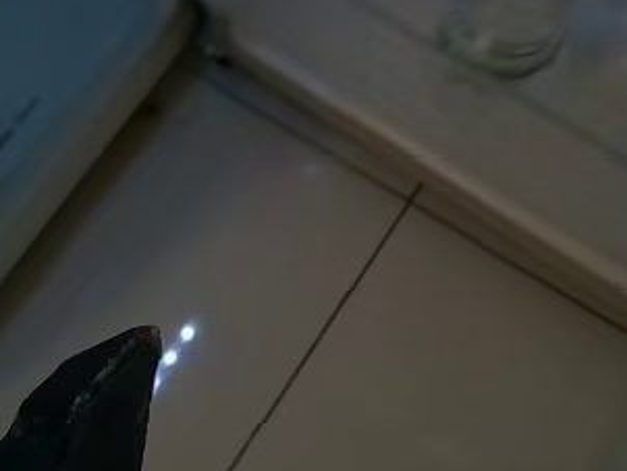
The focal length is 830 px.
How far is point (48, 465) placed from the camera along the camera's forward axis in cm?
7.7

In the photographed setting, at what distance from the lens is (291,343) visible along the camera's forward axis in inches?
27.62

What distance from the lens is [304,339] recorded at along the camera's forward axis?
70.2 cm

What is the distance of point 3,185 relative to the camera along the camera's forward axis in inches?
23.90

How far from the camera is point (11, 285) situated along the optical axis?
0.679 m

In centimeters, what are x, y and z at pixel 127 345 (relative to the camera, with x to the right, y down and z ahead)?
(-2.2, 1.3, 10.0)

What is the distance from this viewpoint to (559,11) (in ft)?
1.048

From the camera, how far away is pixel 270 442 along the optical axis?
682 millimetres

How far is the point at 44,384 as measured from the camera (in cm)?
9.0

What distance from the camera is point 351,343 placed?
2.279ft

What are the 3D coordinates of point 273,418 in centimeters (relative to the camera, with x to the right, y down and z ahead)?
(-3.3, 15.2, 68.8)

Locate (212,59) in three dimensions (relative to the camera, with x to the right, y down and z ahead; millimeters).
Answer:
(-88, -156, 740)
